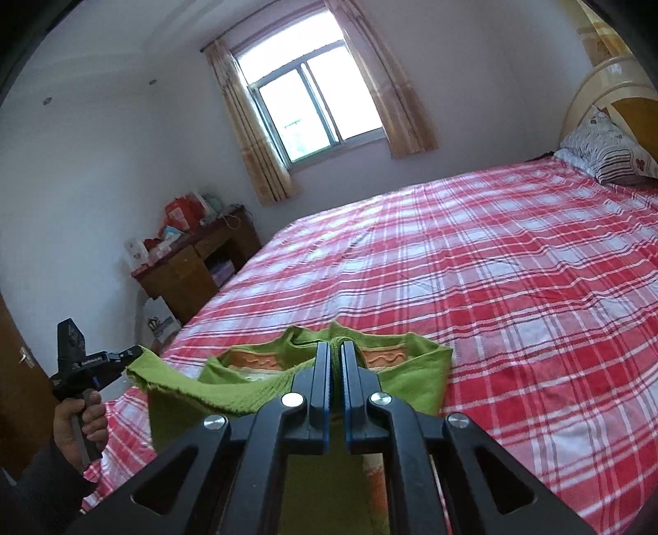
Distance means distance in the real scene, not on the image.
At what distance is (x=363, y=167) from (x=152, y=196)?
205.9cm

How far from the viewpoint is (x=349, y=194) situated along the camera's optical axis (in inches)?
84.07

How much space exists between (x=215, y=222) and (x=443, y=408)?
227.7cm

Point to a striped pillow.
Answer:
[609, 152]

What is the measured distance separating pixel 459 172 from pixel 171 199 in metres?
2.76

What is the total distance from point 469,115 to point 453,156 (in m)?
0.39

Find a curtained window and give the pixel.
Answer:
(313, 107)

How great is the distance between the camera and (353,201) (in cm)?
215.6

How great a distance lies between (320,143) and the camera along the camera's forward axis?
2.04 meters

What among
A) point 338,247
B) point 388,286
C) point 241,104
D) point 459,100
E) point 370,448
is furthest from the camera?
point 241,104

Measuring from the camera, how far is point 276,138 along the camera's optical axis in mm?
2046

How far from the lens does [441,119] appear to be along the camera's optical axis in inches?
60.70

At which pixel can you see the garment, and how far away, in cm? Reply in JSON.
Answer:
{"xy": [415, 379], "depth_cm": 27.9}

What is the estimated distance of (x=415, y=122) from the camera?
156.6cm

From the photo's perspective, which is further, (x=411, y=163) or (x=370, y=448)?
(x=411, y=163)

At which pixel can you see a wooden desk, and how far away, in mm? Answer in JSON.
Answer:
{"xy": [193, 268], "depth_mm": 1762}

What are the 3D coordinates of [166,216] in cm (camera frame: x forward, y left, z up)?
(208.4, 166.4, 67.7)

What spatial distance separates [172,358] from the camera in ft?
1.88

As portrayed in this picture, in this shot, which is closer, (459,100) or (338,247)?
(338,247)

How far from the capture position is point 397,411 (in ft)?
0.24

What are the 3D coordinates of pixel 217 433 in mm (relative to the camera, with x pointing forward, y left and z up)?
(62, 35, -46)
